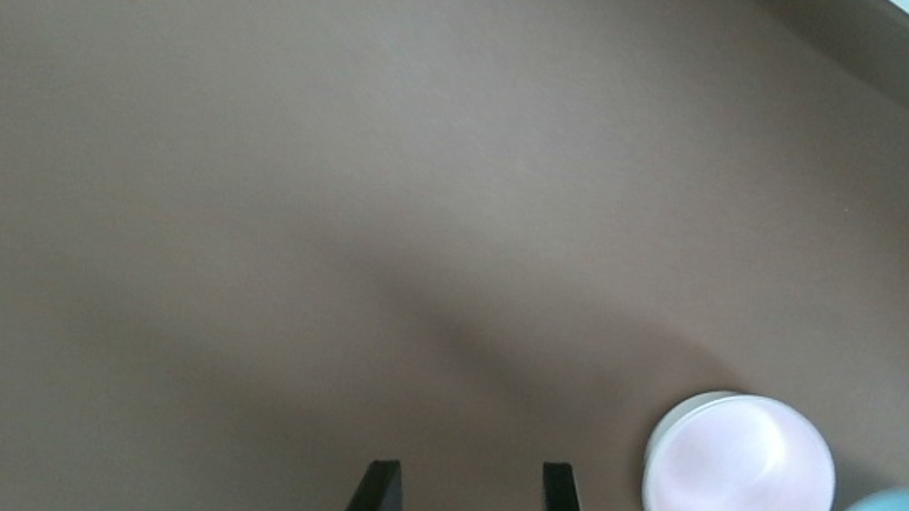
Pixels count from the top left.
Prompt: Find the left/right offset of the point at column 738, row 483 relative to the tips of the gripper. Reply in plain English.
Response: The lateral move that lines the hand up with the point at column 738, row 483 is 16.4 cm to the right.

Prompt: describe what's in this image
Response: A plain brownish-grey surface with soft shadows, a round white object at the lower right, a bit of something light blue in the corner, and two dark gripper tips at the bottom edge.

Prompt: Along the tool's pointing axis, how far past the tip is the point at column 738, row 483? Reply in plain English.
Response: For the fingertips to be even with the point at column 738, row 483, the arm must advance 26.0 cm.

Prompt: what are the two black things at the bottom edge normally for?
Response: They look like gripper fingers, used to grasp and hold objects.

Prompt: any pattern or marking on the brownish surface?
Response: No, plain with just soft shadows

